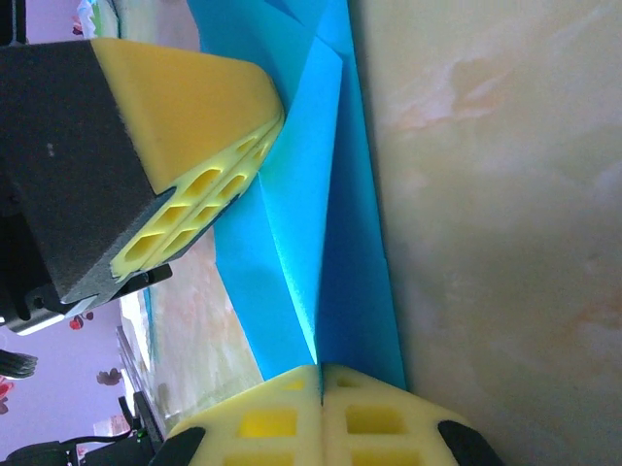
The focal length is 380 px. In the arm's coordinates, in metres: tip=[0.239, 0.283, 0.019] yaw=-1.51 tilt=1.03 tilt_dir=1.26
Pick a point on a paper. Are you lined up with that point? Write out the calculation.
Paper: at (341, 243)
Where the gripper would land if it went straight down: (350, 371)
Error right in the image ≈ 0.003 m
Error up in the image ≈ 0.035 m
Image right, in the arm's axes = (cos(yaw), sin(yaw)) = (cos(-1.51), sin(-1.51)) = (0.061, -0.998)
Image up, in the arm's axes = (-sin(yaw), cos(yaw)) = (0.998, 0.061)
Move = error right × image right + error up × image up = 0.003 × (0.061, -0.998) + 0.035 × (0.998, 0.061) = (0.035, -0.001) m
Target = tip + move = (0.239, 0.283) + (0.035, -0.001) = (0.274, 0.282) m
Distance to move = √(0.035² + (-0.001)²) = 0.035 m
Lined up (within 0.02 m)? 0.035 ≥ 0.02, so no
